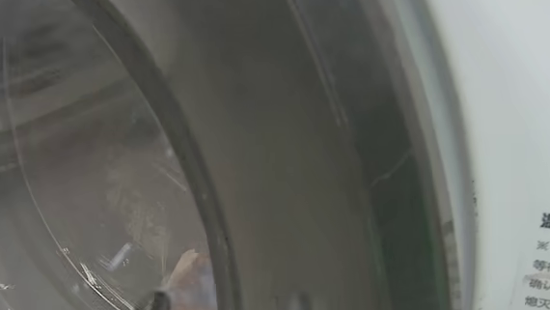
Query: Can you tell how far the spot at (x=519, y=207) is from the camera?
Result: Depth: 13.8 centimetres.
Query: Is the spot at (x=479, y=217) less than 30 centimetres from the camera?
Result: yes
Query: How far is it from the spot at (x=546, y=29) over to the spot at (x=479, y=217)?
Result: Estimated: 5.2 centimetres.
Query: What is the depth value of the spot at (x=501, y=274)?
Result: 14.4 centimetres.
Query: how far the spot at (x=483, y=68) from the spot at (x=490, y=123)
Result: Somewhere around 1.5 centimetres.
